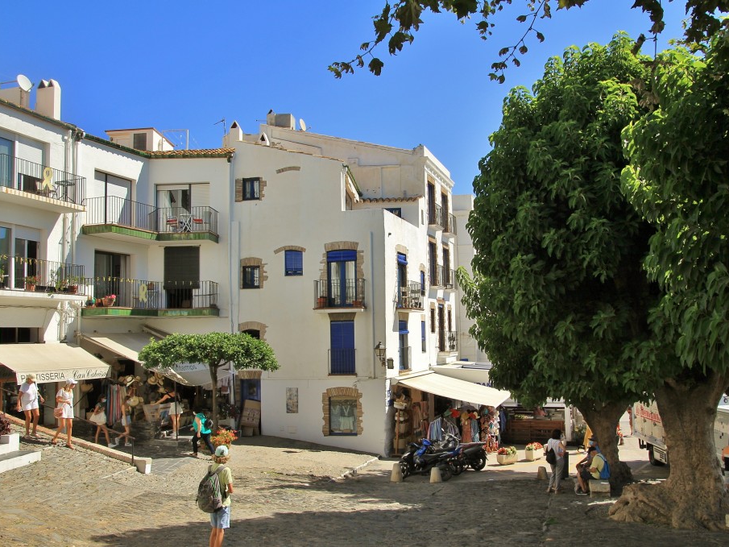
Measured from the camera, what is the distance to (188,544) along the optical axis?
10.2 m

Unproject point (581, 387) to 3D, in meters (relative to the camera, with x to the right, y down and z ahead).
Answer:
(3.70, 1.94, 11.79)

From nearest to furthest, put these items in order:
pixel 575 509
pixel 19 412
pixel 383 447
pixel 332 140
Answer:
1. pixel 575 509
2. pixel 19 412
3. pixel 383 447
4. pixel 332 140

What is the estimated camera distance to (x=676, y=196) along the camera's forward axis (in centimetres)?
708

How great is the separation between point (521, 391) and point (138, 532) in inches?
327

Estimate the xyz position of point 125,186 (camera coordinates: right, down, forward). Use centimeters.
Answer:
(-844, -307, 2479)

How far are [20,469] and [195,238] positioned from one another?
487 inches

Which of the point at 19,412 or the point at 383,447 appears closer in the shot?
the point at 19,412

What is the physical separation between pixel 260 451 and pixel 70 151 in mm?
10970

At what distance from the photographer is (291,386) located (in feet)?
81.3

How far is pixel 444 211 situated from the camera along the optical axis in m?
32.8

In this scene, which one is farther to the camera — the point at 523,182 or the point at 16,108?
the point at 16,108

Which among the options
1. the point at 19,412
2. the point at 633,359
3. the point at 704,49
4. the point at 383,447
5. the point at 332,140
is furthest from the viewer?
the point at 332,140

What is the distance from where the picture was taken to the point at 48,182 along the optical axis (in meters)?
20.6

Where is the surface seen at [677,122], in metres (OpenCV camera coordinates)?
(3.10, -1.50, 6.81)

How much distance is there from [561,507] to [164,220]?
697 inches

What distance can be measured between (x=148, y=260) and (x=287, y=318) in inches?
218

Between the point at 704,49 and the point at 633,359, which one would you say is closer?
the point at 704,49

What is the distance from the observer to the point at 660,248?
6.95 meters

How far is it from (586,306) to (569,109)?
10.9 feet

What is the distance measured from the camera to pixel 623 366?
1085 centimetres

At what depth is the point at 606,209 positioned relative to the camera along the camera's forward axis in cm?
1066

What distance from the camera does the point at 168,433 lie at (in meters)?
21.3
